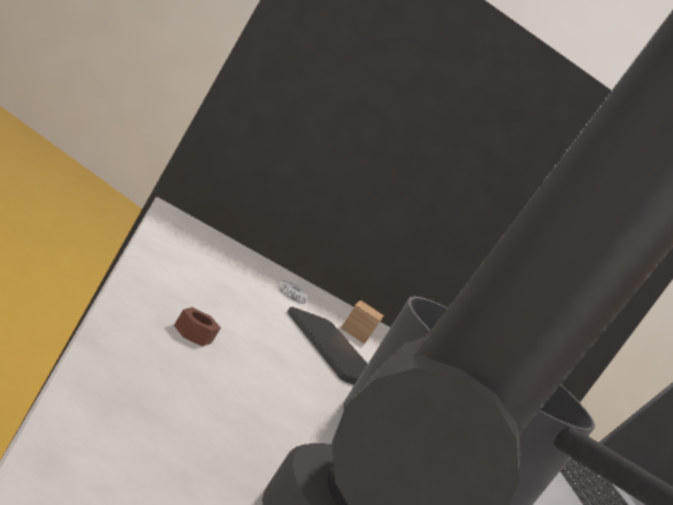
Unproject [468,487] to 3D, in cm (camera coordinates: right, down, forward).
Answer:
(7.2, 12.8, 41.9)

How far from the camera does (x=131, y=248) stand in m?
0.778

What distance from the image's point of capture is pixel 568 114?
1.195 meters

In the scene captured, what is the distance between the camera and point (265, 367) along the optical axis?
695mm

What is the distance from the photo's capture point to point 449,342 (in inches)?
17.48

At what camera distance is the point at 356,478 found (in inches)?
17.08

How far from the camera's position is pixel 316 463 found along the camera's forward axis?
1.633 ft

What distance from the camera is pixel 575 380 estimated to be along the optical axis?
52.04 inches

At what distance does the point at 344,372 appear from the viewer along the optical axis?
78.0 cm

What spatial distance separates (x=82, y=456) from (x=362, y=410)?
157mm

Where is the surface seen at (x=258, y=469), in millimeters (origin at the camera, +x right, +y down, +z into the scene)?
(-53, 147, 524)

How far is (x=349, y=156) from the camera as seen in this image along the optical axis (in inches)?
46.45

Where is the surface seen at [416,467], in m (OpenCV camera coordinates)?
(0.044, 0.119, 0.425)
